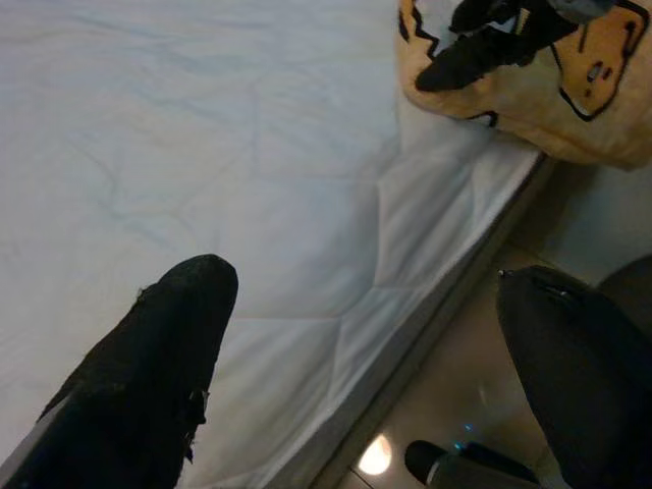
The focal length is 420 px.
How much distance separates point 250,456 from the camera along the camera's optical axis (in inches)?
12.60

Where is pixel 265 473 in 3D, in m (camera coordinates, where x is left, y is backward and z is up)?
(0.053, -0.332, -0.180)

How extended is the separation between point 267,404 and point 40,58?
0.420m

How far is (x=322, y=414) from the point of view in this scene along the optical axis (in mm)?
339

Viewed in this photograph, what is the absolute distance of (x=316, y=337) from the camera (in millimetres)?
323

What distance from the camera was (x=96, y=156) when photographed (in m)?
0.360

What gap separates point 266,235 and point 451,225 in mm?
173

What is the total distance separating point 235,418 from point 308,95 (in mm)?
259

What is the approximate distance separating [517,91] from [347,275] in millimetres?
205

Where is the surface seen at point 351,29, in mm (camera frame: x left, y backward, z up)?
(-18, -359, 190)

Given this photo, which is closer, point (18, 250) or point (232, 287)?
point (232, 287)

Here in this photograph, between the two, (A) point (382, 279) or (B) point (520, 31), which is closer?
(B) point (520, 31)

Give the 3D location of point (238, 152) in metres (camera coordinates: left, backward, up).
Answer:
(0.075, -0.336, 0.077)

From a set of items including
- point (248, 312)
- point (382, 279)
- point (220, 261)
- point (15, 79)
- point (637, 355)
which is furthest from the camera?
point (15, 79)

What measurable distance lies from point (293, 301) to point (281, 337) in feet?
0.094

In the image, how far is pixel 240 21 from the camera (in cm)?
39.2

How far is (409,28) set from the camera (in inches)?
12.90

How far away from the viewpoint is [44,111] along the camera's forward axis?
395 mm

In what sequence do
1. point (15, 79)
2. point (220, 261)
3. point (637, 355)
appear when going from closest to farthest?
1. point (637, 355)
2. point (220, 261)
3. point (15, 79)

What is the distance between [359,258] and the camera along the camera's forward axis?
1.088ft

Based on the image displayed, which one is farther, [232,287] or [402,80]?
[402,80]

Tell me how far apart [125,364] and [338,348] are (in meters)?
0.282

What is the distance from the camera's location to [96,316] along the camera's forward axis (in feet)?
0.995
